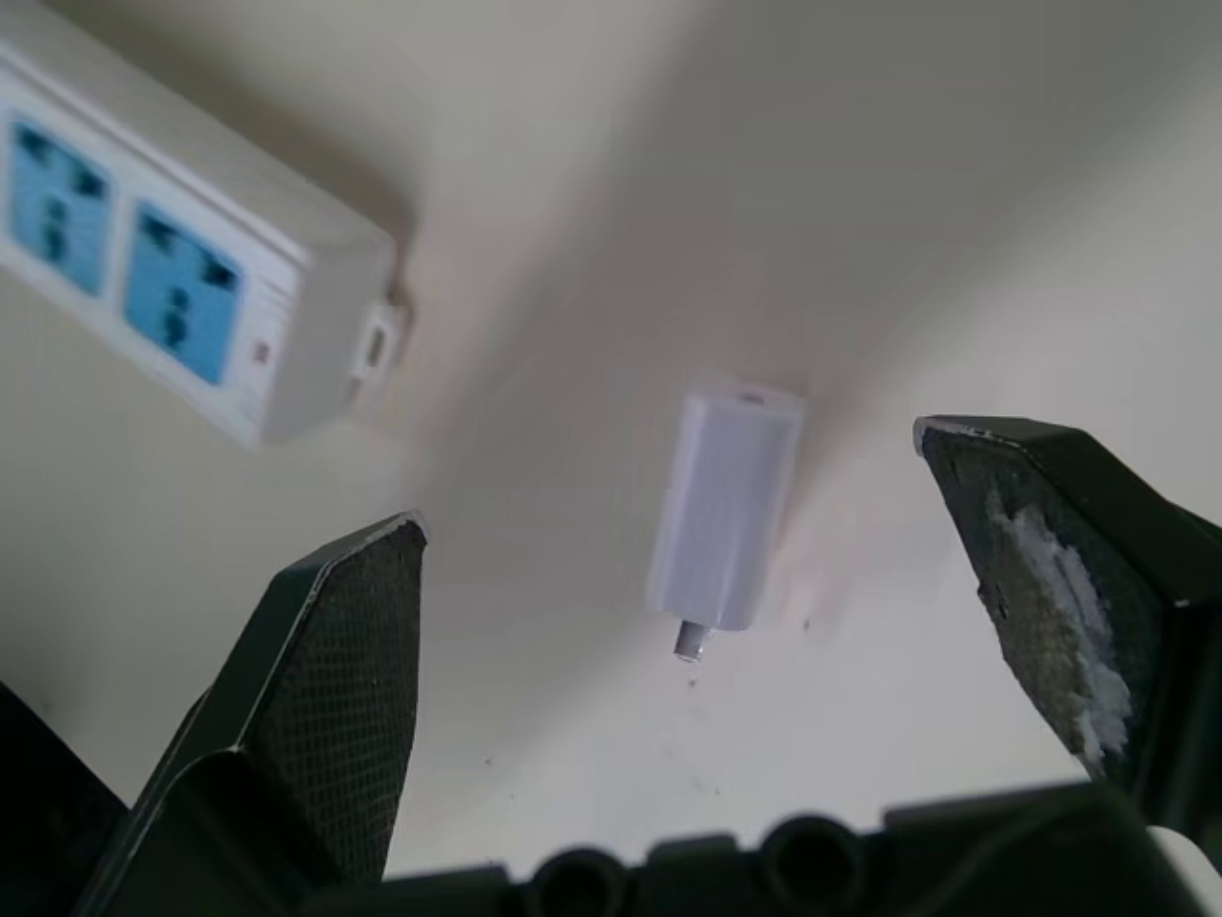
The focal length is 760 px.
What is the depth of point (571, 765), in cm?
21.1
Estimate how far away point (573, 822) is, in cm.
21.6
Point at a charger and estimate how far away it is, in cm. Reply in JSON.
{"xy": [732, 472], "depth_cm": 16.5}
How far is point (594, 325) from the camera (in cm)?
18.0
